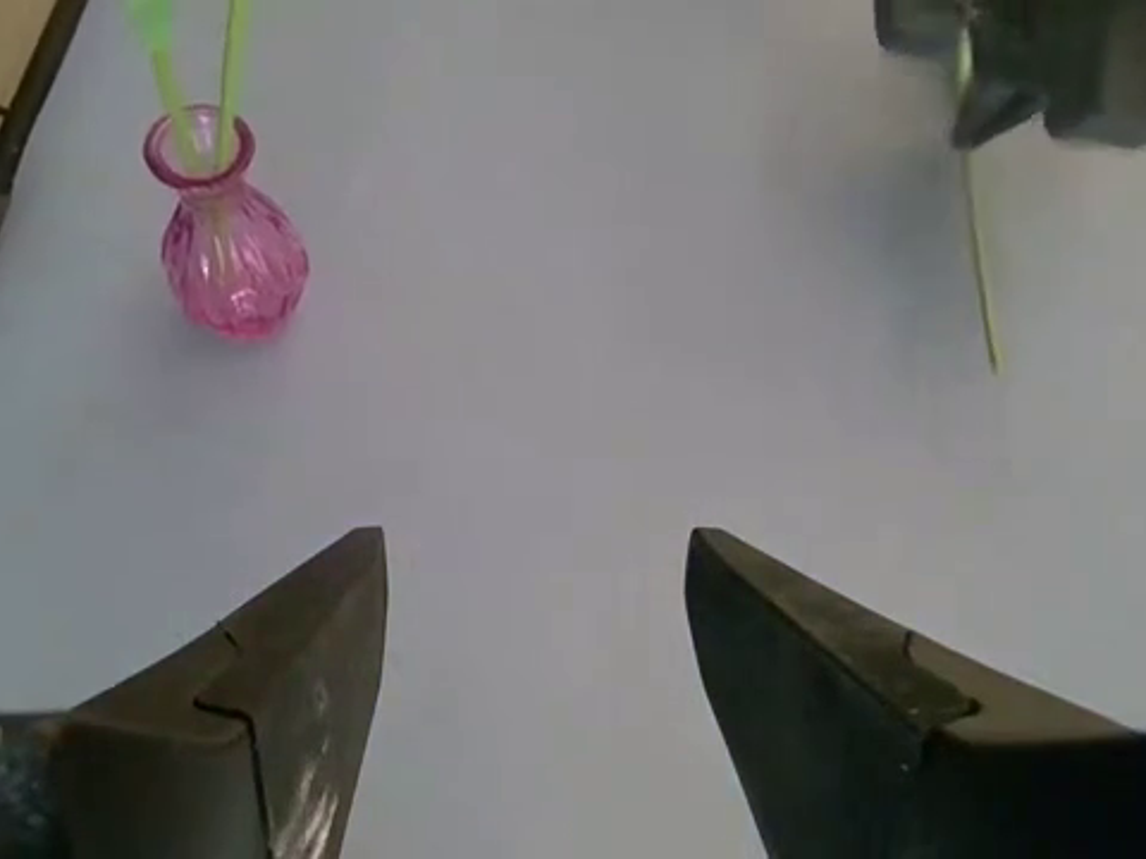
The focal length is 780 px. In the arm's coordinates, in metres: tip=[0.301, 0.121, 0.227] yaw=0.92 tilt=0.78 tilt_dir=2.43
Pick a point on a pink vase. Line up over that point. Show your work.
Pink vase: pixel (232, 249)
Going straight down, the gripper lands at: (459, 704)
Gap right in the image ≈ -0.095 m
Gap up in the image ≈ 0.165 m
Image right, in the arm's axes = (cos(yaw), sin(yaw)) = (cos(0.92), sin(0.92)) = (0.606, 0.796)
Image up, in the arm's axes = (-sin(yaw), cos(yaw)) = (-0.796, 0.606)
Move = gap right · image right + gap up · image up = -0.095 · (0.606, 0.796) + 0.165 · (-0.796, 0.606) = (-0.189, 0.024) m
Target = tip + move = (0.301, 0.121) + (-0.189, 0.024) = (0.112, 0.145) m
Distance to move = √((-0.189)² + 0.024²) = 0.191 m
Lined up before moving (within 0.02 m)? 0.191 ≥ 0.02, so no
